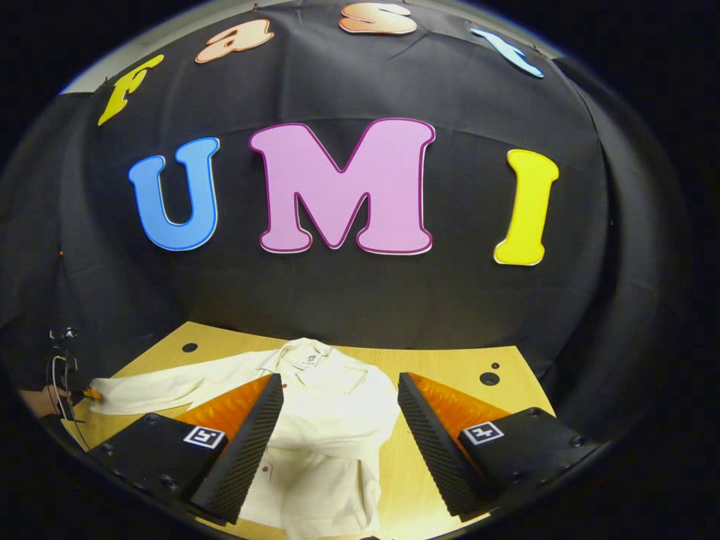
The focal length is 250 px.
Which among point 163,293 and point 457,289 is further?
point 163,293

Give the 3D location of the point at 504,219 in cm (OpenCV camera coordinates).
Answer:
(31.6, -12.4, 44.3)

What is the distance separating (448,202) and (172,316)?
89.5cm

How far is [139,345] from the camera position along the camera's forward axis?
1.788 feet

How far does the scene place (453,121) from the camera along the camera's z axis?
361mm

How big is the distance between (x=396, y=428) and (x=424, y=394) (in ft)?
1.216

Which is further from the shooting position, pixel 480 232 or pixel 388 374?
pixel 388 374

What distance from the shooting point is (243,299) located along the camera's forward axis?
1.927ft

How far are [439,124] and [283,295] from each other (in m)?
0.562

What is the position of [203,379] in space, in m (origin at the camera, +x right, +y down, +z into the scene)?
(-0.375, 0.305, 0.437)

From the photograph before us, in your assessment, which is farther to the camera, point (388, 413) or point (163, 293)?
point (163, 293)

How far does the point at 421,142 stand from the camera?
1.260 ft

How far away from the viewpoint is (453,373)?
531 mm

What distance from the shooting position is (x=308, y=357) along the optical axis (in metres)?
0.580

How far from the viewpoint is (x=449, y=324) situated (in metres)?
0.579

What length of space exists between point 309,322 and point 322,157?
0.454m

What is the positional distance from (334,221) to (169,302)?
643 mm

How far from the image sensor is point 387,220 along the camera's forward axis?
0.457 m

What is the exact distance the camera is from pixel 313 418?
352mm

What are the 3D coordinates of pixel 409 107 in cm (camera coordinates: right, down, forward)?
(10.8, -35.5, 35.7)

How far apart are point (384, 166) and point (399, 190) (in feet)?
0.193
